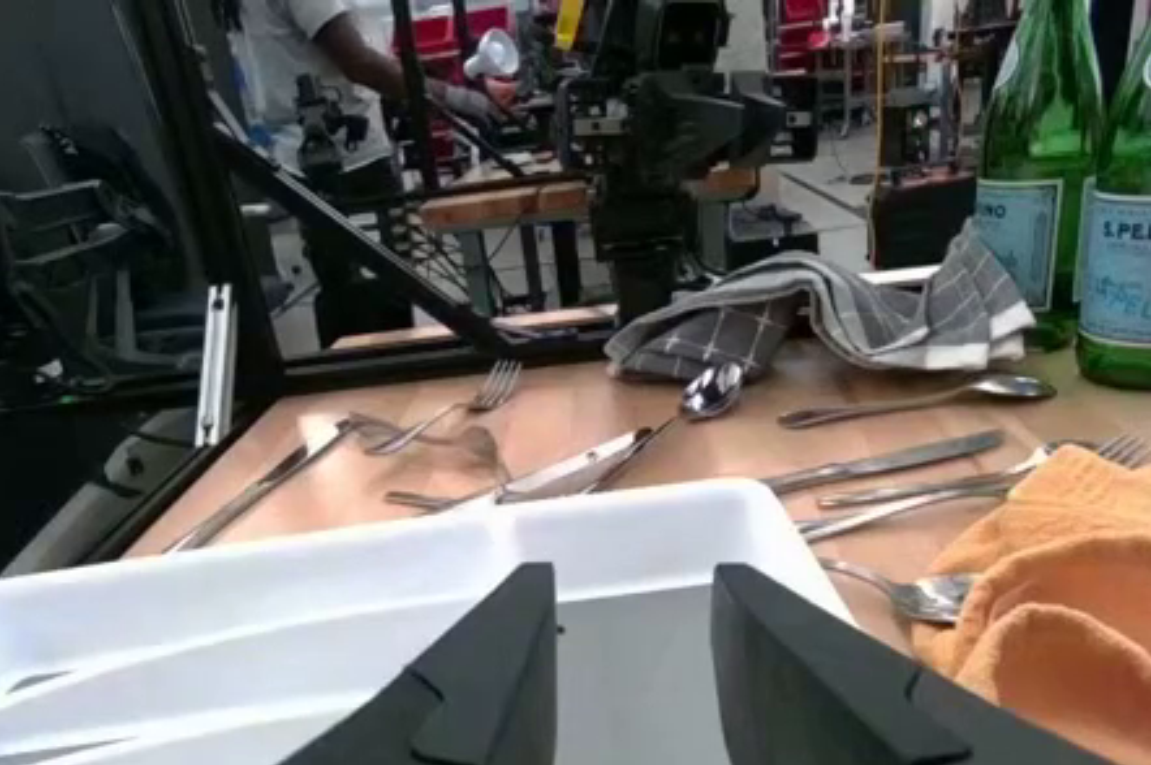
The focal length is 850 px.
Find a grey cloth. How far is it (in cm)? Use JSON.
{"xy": [949, 326], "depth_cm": 58.1}
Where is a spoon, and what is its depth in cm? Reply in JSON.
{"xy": [1001, 386], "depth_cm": 55.3}
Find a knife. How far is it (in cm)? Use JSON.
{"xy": [977, 443], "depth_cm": 49.9}
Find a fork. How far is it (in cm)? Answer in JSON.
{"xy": [496, 391], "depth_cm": 67.7}
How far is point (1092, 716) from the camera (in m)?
0.217
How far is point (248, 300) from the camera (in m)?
0.744
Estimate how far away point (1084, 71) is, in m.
0.547
